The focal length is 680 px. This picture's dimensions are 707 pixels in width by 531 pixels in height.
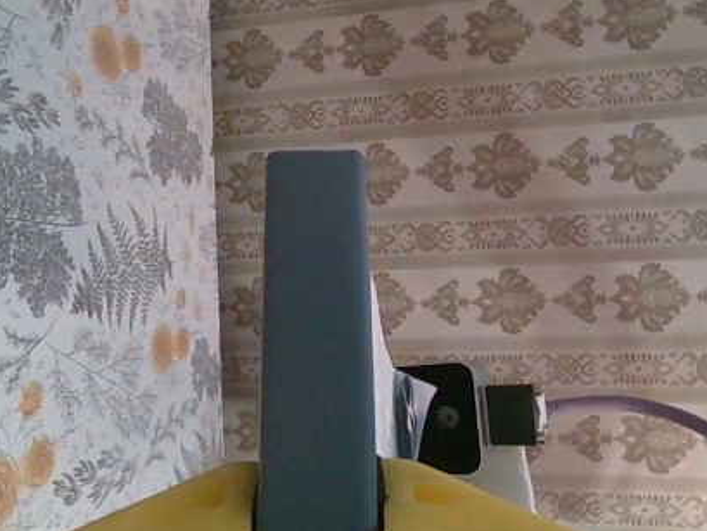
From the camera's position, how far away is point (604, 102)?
69.9 centimetres

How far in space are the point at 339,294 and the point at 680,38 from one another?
28.38 inches

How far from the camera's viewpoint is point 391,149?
73.3cm

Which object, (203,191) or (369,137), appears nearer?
(203,191)

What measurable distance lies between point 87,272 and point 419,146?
15.81 inches

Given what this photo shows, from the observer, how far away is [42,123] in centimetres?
39.7

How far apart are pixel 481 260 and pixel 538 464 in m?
0.219

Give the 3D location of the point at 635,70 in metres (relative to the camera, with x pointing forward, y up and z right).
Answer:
(0.694, 0.197, 0.283)

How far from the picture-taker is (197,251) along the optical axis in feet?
2.086

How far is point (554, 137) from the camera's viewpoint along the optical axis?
70.7 cm

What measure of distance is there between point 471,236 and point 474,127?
11.5cm

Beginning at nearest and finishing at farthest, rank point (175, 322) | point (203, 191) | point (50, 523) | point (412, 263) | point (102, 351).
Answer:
point (50, 523) → point (102, 351) → point (175, 322) → point (203, 191) → point (412, 263)

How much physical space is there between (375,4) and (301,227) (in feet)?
2.311

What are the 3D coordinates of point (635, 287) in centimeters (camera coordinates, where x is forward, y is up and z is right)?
(69.8, -2.2, 28.2)

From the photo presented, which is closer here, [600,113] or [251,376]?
[600,113]

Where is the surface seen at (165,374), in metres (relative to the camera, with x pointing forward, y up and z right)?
(0.559, -0.092, -0.159)

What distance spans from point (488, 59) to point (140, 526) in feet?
2.325

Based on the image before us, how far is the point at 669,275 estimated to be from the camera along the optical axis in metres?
0.693

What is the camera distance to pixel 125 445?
1.602ft

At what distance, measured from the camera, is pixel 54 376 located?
0.405 m

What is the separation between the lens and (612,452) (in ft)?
2.309

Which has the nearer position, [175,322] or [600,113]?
[175,322]

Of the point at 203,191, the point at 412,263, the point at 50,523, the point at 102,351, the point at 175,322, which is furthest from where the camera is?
the point at 412,263
